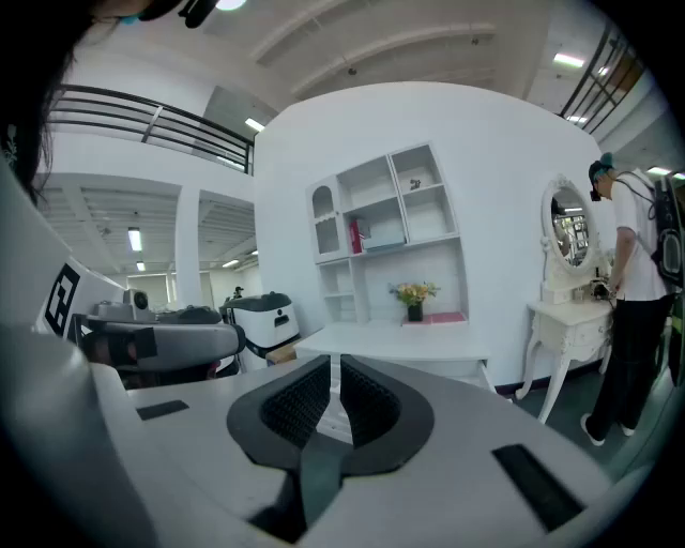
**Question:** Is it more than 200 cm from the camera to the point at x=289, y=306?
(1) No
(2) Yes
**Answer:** (1)

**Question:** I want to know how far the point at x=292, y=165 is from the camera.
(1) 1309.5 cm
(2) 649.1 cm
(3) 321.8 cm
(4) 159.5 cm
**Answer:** (4)

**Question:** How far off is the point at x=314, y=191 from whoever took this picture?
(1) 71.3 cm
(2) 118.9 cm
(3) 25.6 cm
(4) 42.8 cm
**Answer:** (2)

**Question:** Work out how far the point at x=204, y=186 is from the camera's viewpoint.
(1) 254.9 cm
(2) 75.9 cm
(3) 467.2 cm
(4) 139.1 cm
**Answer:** (4)

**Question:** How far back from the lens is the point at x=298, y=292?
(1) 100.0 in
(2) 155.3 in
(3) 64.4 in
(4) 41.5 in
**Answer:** (3)

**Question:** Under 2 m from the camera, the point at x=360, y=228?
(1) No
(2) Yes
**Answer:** (2)

